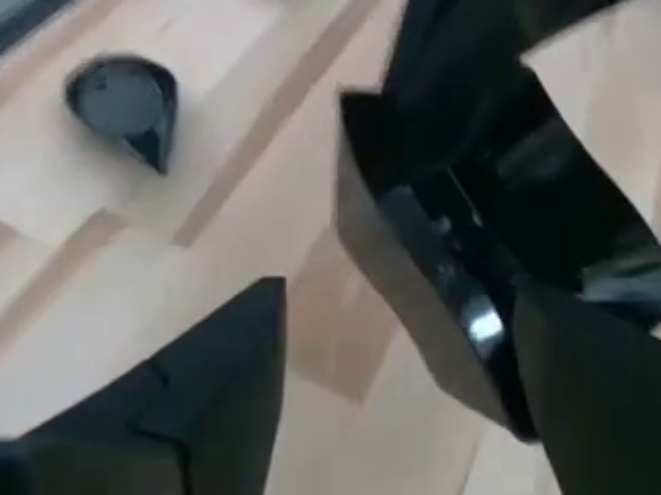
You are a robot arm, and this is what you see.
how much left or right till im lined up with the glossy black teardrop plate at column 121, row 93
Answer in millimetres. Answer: Left: 111 mm
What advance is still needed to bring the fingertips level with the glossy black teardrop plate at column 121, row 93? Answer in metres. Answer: 0.205 m
